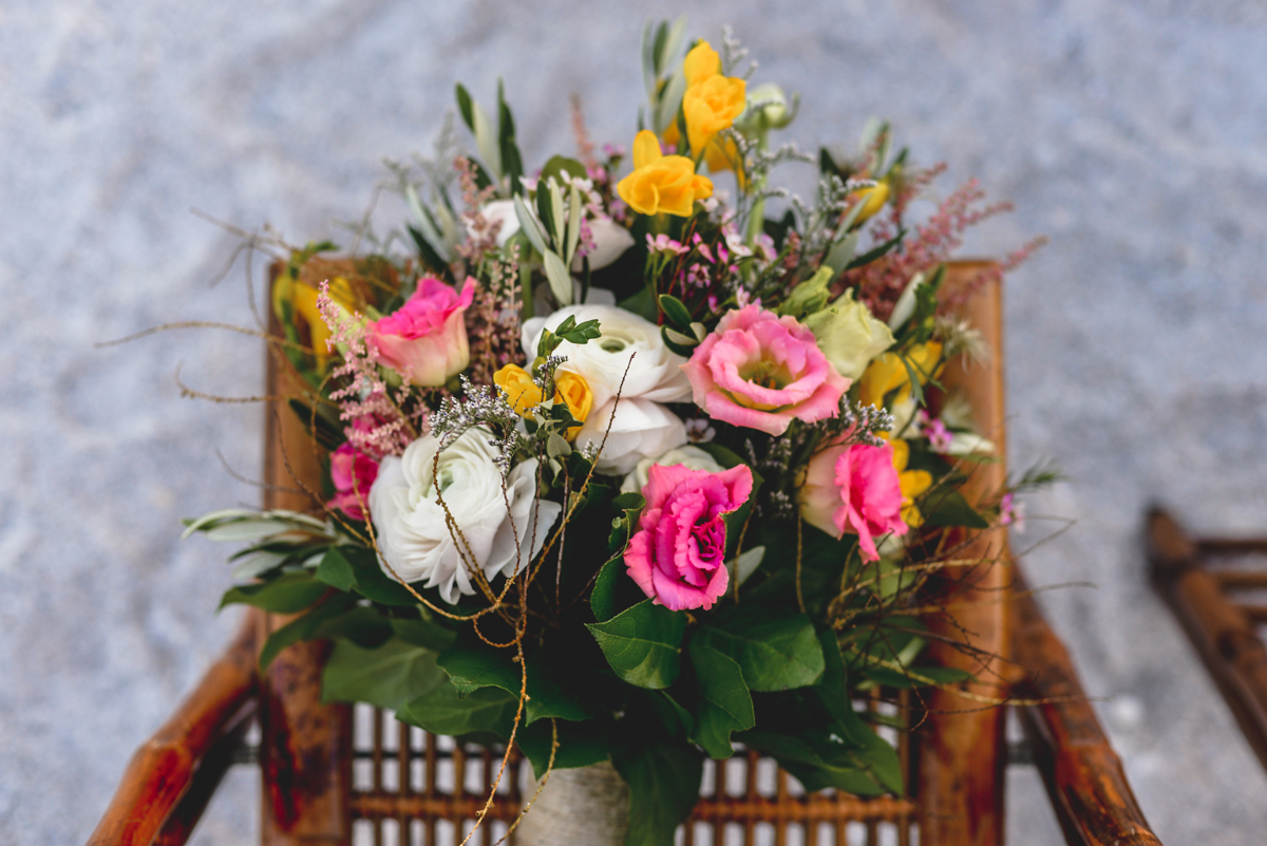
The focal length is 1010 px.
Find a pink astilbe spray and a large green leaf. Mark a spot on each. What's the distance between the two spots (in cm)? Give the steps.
Pink astilbe spray: at (363, 388), depth ≈ 42.5 cm
Large green leaf: at (767, 646), depth ≈ 42.1 cm
Difference in the image plane ≈ 20.0 cm
Depth difference = 42.5 − 42.1 = 0.4 cm
Total distance = √(difference in the image plane² + depth difference²) = √(20.0² + 0.4²) = 20.0 cm
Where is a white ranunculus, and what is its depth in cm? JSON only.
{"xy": [469, 509], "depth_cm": 39.5}
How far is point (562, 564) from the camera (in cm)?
43.5
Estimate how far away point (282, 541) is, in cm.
49.6
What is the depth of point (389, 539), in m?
0.41
